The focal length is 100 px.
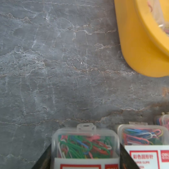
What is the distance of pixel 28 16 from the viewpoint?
0.149 metres

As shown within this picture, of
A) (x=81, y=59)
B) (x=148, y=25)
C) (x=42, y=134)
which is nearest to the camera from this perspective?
(x=148, y=25)

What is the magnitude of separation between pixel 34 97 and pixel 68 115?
46mm

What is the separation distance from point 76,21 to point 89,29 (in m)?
0.022

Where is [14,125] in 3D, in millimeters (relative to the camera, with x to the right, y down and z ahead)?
(-81, 44, 120)

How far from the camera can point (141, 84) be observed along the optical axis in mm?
139

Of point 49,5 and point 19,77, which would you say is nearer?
point 19,77

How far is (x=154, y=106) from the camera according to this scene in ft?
0.441

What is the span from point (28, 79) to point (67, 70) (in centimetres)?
5.0

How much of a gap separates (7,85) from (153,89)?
7.41 inches

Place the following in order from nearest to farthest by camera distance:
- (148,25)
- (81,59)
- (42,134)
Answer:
1. (148,25)
2. (42,134)
3. (81,59)

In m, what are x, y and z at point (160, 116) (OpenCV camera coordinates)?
(0.096, 0.038, 0.128)

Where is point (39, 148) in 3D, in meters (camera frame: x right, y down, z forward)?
(-0.051, 0.068, 0.116)

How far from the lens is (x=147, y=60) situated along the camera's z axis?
0.099 meters

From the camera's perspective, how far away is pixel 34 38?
14.3 cm

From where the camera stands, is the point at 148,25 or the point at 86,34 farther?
the point at 86,34

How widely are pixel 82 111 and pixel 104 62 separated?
0.069m

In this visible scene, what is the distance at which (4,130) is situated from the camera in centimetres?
11.8

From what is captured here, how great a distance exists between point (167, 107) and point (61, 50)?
15.9cm

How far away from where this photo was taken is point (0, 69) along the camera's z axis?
13.2cm

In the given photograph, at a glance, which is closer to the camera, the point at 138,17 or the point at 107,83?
the point at 138,17

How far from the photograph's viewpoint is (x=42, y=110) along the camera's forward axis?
12.5 centimetres

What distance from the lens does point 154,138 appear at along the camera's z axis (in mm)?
105
